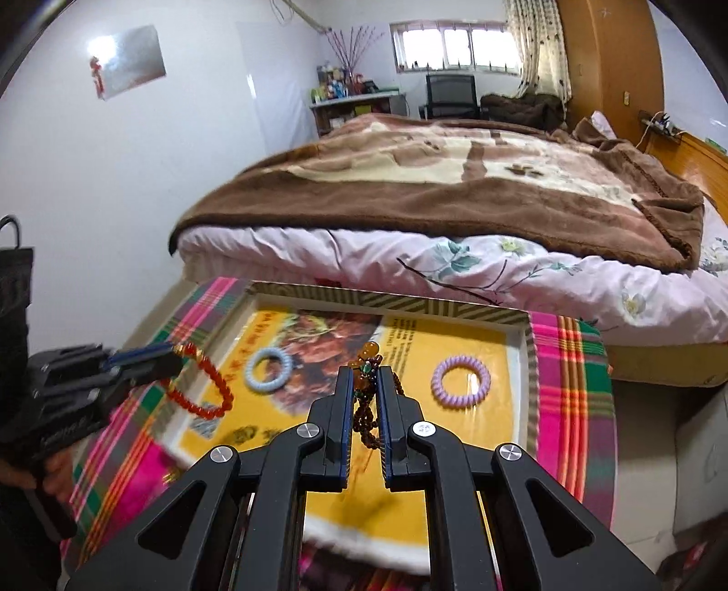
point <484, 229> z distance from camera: 0.484m
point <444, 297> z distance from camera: 0.461m
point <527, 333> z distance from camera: 0.231m
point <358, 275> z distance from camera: 0.515m
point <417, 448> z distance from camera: 0.073m
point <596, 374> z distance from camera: 0.203m
